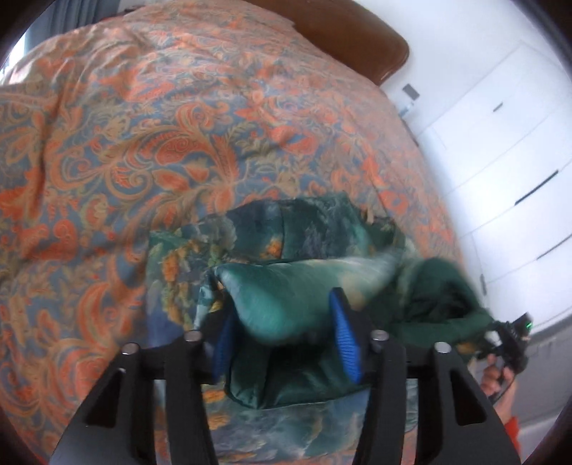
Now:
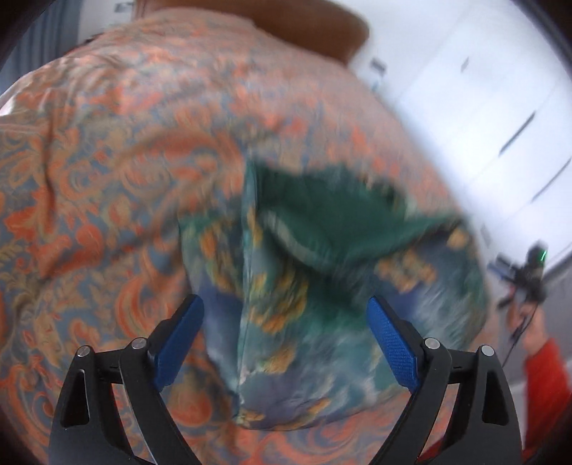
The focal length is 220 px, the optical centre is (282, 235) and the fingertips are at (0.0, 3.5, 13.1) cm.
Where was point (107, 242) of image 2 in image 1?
[80, 240]
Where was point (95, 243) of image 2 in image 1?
[70, 239]
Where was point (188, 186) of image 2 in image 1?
[170, 195]
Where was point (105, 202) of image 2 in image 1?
[86, 198]
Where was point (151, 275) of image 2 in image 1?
[115, 283]
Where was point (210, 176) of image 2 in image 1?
[196, 187]
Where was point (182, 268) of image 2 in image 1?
[143, 284]
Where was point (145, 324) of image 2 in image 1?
[102, 330]
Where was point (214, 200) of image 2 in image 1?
[194, 214]
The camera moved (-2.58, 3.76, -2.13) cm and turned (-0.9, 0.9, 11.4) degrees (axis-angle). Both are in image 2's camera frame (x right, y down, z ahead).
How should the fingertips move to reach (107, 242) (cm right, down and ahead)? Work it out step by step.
Match in image 1: (80, 240)
Lens distortion: too large to triangulate
Estimated depth ≈ 17.6 cm
Right of the camera ≈ -18.4 cm
Down from the camera ≈ 0.7 cm
From the fingertips = (right, down, depth) − fingertips = (-18.4, 0.7, 17.6) − (0.0, 3.5, 13.1) = (-18.4, -2.8, 4.5) cm
Is that point where the fingertips would close? no
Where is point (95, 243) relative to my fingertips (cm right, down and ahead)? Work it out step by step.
Match in image 1: (70, 239)
Lens distortion: too large to triangulate
Estimated depth ≈ 16.8 cm
Right of the camera ≈ -19.6 cm
Down from the camera ≈ 0.9 cm
From the fingertips = (right, down, depth) − fingertips = (-19.6, 0.9, 16.8) − (0.0, 3.5, 13.1) = (-19.6, -2.6, 3.7) cm
Is that point where the fingertips would close? no
